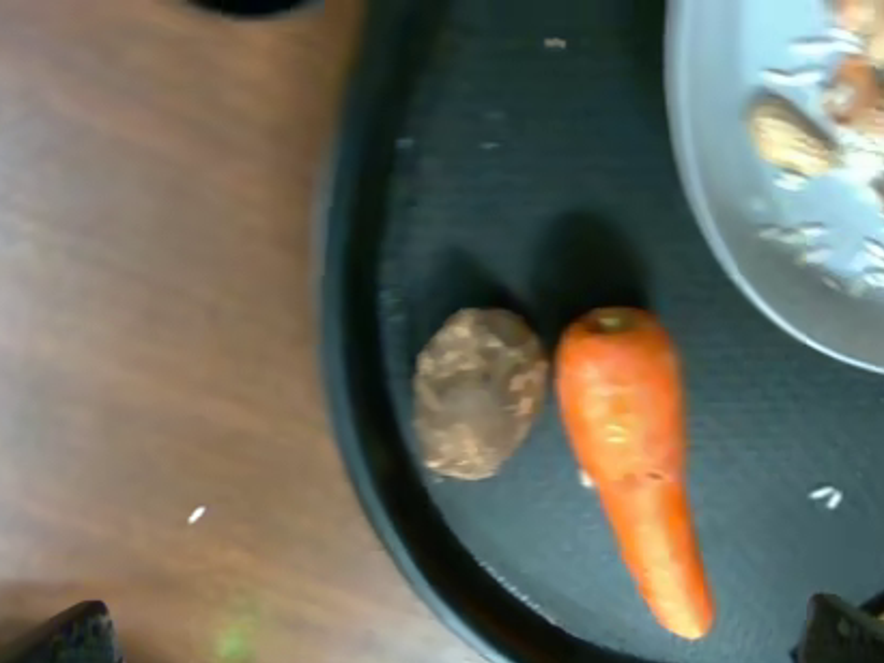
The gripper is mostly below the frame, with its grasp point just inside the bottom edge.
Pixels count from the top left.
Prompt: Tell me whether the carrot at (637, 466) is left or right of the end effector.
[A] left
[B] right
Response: [B]

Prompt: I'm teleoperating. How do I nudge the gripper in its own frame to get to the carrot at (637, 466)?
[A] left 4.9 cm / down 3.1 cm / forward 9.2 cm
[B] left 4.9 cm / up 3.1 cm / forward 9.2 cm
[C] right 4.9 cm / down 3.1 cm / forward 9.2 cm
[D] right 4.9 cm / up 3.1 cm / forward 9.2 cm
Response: [C]

